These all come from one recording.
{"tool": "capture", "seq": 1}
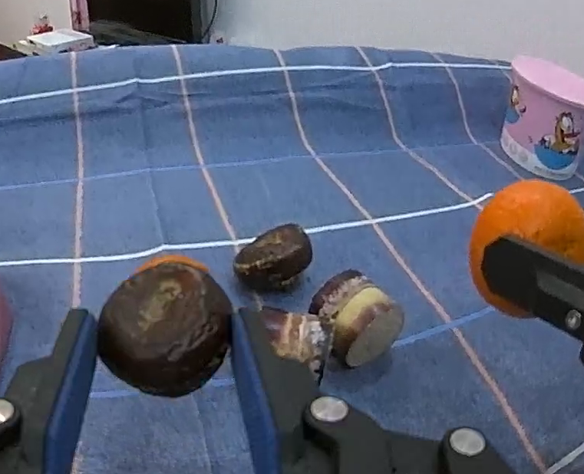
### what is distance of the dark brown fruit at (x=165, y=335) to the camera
around 11.2 centimeters

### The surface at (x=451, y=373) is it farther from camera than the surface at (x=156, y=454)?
yes

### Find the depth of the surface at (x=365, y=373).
around 20.0 centimeters

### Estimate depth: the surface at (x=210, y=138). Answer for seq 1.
around 35.3 centimeters

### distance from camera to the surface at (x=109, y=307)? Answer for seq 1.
around 11.7 centimeters

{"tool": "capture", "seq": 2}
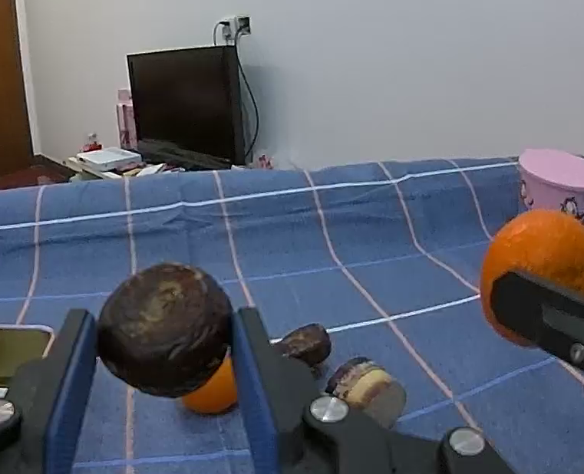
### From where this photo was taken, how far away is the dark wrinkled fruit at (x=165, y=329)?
around 11.4 centimeters

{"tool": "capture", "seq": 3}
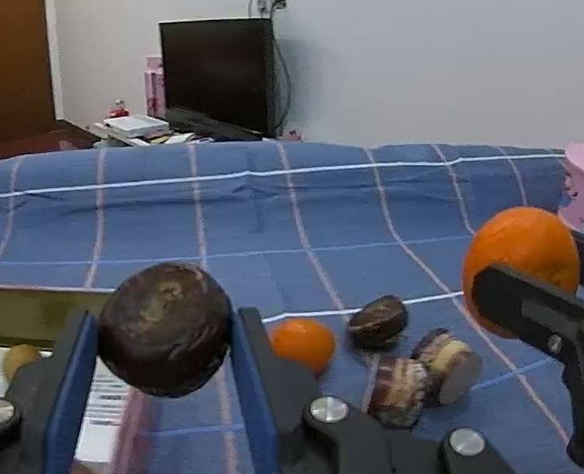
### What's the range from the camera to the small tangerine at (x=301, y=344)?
around 24.9 centimeters

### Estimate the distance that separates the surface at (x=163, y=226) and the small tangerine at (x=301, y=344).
around 20.4 centimeters

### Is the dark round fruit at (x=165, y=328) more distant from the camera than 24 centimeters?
no

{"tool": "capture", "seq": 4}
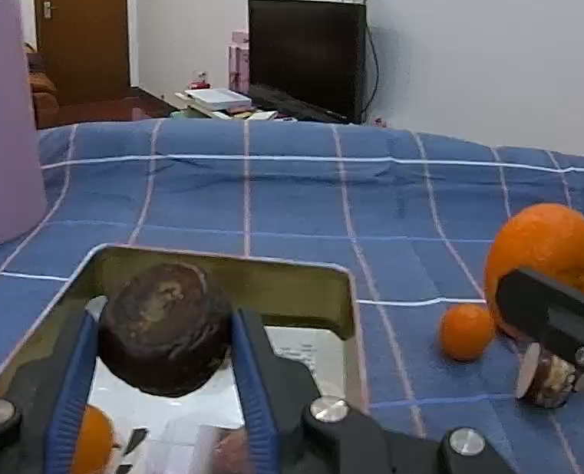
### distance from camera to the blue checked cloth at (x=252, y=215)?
around 40.5 centimeters

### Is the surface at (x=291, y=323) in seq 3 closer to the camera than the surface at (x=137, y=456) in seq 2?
no

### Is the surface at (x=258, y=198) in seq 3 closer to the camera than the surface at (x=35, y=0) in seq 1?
yes

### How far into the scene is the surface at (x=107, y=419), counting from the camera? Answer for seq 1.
around 16.1 centimeters

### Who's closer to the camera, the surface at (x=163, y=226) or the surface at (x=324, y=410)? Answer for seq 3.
the surface at (x=324, y=410)

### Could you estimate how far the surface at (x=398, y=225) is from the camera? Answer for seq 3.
around 44.2 centimeters

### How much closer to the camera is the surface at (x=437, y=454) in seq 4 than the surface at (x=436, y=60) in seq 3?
117.4 centimeters

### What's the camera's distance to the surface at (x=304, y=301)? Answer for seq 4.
around 27.3 centimeters

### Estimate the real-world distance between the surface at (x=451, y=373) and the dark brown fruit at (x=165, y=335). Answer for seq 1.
around 14.5 centimeters

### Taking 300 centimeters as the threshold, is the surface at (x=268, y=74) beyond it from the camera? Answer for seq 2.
no

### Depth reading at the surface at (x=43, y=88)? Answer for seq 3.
around 377.0 centimeters

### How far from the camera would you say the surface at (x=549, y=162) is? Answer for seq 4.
around 47.3 centimeters

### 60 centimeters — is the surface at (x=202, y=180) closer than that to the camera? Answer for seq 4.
yes

